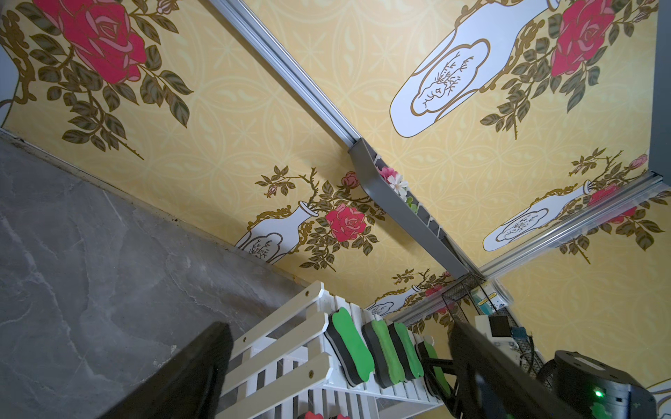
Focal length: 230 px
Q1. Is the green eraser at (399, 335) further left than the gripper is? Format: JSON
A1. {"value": false}

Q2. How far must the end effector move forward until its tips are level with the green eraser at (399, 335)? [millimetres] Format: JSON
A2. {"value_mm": 165}

